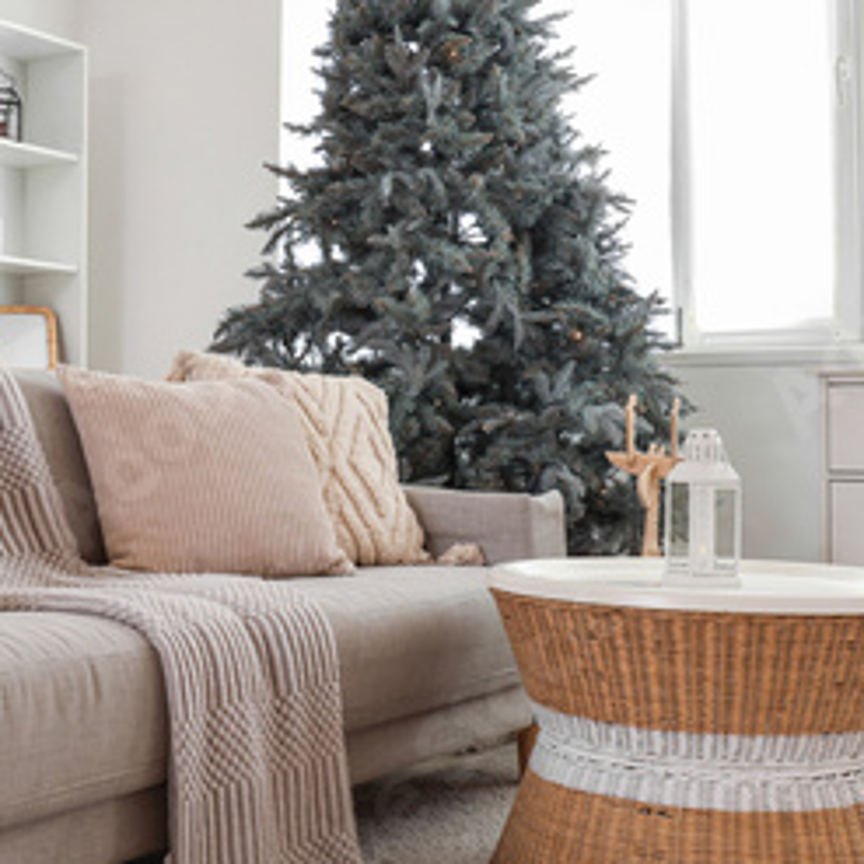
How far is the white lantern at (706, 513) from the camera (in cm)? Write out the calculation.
Endpoints: (702, 427), (701, 579)
Real size: about 22.1 cm
Size in the image = sqrt((702 - 701)^2 + (579 - 427)^2) = 152 px
Focal length: about 1350 px
Distance from the camera = focal length * real size / size in the image = 1350 * 22.1 / 152 = 196.3 cm
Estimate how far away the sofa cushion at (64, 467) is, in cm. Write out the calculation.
Endpoints: (34, 370), (104, 562)
Real size: about 35.6 cm
Size in the image = sqrt((104 - 34)^2 + (562 - 370)^2) = 204 px
Distance from the camera = focal length * real size / size in the image = 1350 * 35.6 / 204 = 235.6 cm
